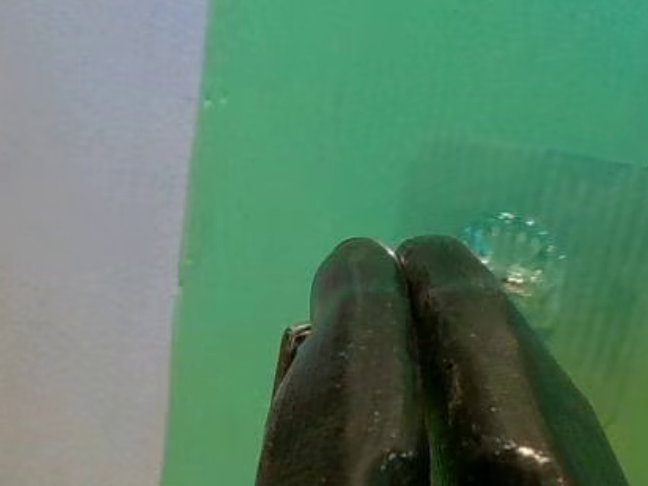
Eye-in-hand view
In the comparison between the surface at (35, 41) and the surface at (233, 305), the closer to the camera is the surface at (233, 305).
Of the surface at (593, 254) and the surface at (285, 359), the camera is closer to the surface at (285, 359).
Along the camera's viewing axis, the surface at (582, 439) is 60 mm out.
